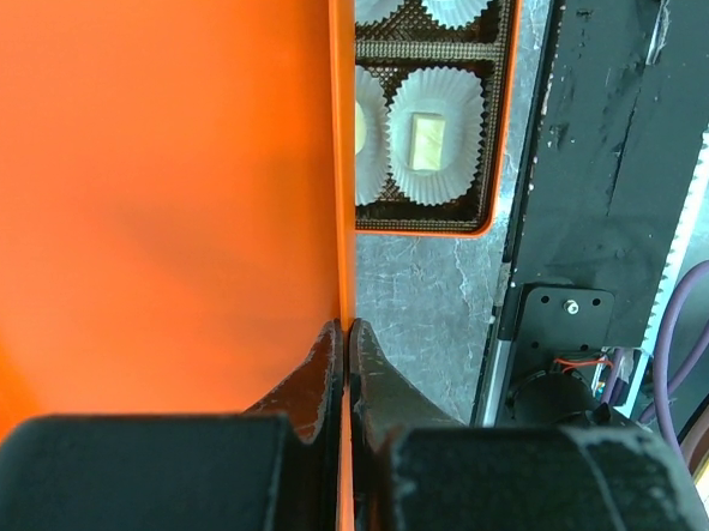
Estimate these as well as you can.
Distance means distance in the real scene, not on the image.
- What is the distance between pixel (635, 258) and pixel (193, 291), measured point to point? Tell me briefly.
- My estimate is 32.8 cm.
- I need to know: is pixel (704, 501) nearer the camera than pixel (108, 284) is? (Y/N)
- N
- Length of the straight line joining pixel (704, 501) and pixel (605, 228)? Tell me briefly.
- About 24.8 cm.
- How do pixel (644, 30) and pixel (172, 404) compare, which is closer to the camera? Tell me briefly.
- It looks like pixel (172, 404) is nearer.
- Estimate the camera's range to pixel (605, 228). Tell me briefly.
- 34.5 cm.
